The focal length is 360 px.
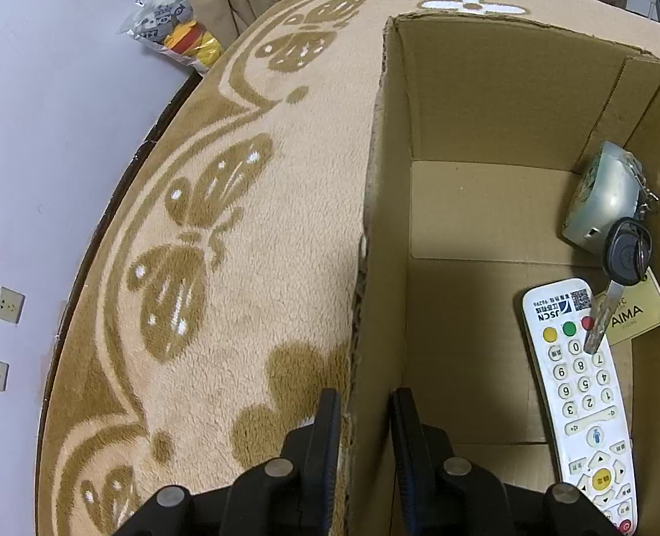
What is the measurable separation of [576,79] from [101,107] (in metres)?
1.17

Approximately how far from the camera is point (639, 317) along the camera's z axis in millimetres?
128

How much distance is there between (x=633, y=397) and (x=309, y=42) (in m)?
0.43

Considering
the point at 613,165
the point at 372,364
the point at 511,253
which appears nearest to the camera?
the point at 372,364

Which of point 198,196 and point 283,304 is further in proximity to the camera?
point 198,196

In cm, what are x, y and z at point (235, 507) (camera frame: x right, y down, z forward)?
(-2.1, 4.9, 6.0)

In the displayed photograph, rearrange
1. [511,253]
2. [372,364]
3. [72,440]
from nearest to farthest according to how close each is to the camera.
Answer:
[372,364], [511,253], [72,440]

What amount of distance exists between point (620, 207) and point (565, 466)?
128mm

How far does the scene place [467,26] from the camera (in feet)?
0.40

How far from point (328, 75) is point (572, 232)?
9.95 inches

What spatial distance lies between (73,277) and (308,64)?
1.01 m

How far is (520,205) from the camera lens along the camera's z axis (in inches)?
7.50

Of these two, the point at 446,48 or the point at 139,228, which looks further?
the point at 139,228

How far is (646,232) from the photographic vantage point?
0.12 m

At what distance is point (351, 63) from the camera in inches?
11.75

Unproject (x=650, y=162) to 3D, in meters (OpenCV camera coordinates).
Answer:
(0.169, -0.065, 0.127)

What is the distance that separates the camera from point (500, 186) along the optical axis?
19.8 centimetres

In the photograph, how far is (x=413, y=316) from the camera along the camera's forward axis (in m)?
0.18

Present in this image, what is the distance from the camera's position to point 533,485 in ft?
0.43

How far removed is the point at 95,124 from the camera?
851 millimetres

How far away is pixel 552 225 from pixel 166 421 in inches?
11.44

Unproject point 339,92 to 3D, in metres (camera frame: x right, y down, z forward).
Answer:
(0.005, -0.154, 0.285)
